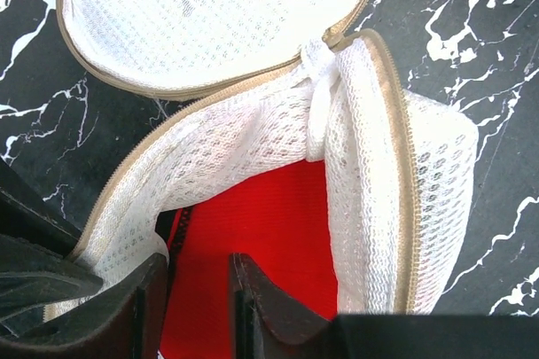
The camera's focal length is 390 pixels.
- fingertip-to-red bra at x=267, y=230 distance: 3.0 cm
